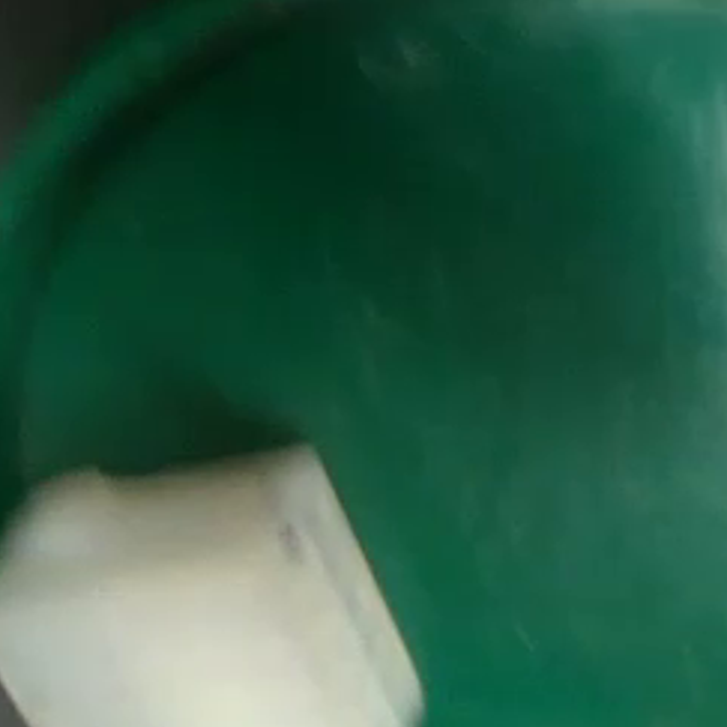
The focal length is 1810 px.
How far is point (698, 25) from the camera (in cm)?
11.8
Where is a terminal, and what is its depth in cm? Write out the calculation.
Location: (204, 638)
Edges: (3, 685), (398, 636)
Size in the image = sqrt((398 - 3)^2 + (685 - 636)^2) = 398 px
Actual size ≈ 2.9 cm
Distance from the camera = focal length * actual size / size in the image = 1810 * 2.9 / 398 = 13.2 cm
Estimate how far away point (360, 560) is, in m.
0.14
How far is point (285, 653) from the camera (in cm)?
13.0
